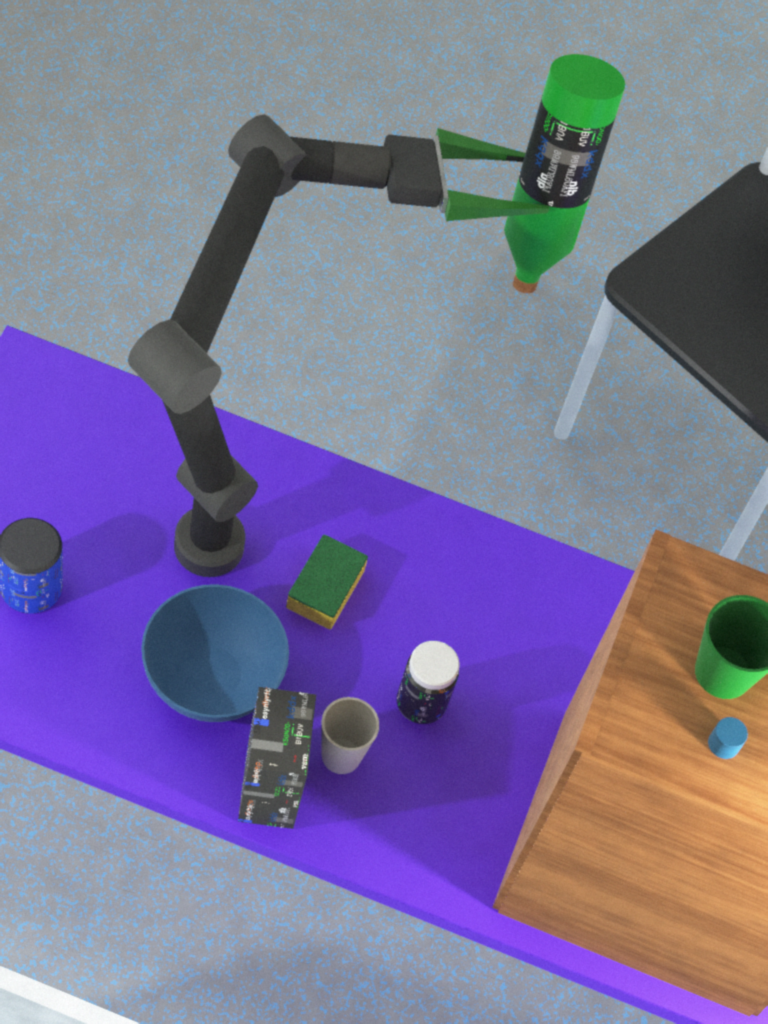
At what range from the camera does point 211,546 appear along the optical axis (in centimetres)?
260.5

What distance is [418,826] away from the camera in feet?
8.26

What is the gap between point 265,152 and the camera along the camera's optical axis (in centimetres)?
247.3

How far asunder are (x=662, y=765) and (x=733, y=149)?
8.004 ft

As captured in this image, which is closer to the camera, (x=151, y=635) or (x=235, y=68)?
(x=151, y=635)

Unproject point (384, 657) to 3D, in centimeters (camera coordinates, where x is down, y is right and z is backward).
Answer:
(17.5, 0.1, -261.8)

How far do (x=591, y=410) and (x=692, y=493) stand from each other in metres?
0.24

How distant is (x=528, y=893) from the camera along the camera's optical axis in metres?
2.40

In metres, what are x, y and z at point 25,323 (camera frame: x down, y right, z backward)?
(-0.336, -0.640, -3.876)

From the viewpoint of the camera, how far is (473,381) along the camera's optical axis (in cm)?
394.0

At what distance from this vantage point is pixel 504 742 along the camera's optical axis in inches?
101.70

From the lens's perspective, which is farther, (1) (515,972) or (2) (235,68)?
(2) (235,68)

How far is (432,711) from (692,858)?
46.1 cm

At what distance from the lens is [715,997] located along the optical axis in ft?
8.02

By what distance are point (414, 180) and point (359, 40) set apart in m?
1.88

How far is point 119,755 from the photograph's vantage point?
2512 mm

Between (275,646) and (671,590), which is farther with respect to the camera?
(275,646)

